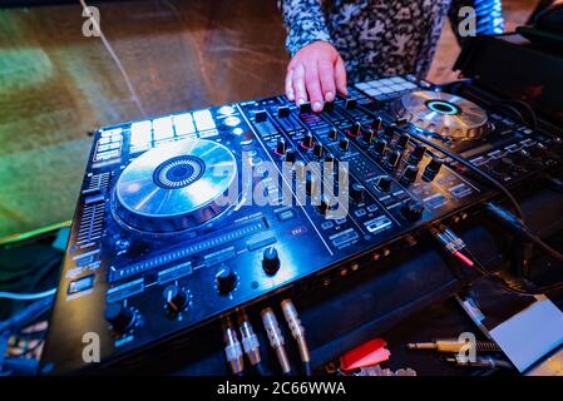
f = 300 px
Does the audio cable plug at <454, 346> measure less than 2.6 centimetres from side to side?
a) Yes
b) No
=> a
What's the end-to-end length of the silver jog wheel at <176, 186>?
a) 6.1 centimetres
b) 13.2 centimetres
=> b
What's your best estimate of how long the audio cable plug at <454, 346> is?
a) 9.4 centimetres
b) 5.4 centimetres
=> a
